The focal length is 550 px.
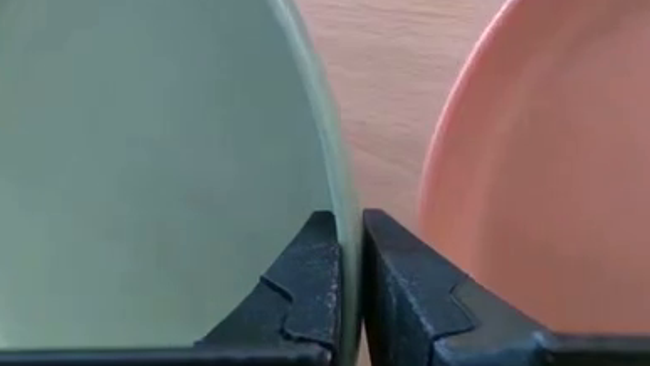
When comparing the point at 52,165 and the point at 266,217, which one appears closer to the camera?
the point at 266,217

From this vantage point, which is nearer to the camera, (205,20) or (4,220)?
(205,20)

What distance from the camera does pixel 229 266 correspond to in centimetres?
13.3

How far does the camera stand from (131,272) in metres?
0.154

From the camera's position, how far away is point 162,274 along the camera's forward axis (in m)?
0.148

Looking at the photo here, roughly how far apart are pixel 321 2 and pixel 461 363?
0.150 meters

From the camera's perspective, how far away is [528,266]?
136mm

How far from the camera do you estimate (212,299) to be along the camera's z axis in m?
0.138

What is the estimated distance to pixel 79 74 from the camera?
149mm

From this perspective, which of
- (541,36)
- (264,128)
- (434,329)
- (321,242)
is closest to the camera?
(434,329)

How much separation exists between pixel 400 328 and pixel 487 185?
7.8 centimetres

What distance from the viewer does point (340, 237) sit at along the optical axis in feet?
0.301

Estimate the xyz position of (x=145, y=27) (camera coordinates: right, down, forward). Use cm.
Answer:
(-4.5, -3.9, 13.0)

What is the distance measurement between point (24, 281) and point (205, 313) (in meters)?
0.071

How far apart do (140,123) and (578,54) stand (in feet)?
0.373

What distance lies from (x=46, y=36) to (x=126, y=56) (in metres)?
0.033

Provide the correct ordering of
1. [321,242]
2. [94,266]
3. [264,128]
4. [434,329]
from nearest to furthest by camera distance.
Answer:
1. [434,329]
2. [321,242]
3. [264,128]
4. [94,266]

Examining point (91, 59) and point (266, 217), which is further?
point (91, 59)

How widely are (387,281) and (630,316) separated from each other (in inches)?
3.06

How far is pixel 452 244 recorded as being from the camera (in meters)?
0.143

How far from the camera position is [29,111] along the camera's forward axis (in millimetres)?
161

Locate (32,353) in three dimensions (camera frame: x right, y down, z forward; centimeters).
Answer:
(-1.9, 1.1, 3.6)

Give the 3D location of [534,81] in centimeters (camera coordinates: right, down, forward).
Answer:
(5.4, -2.6, 14.1)
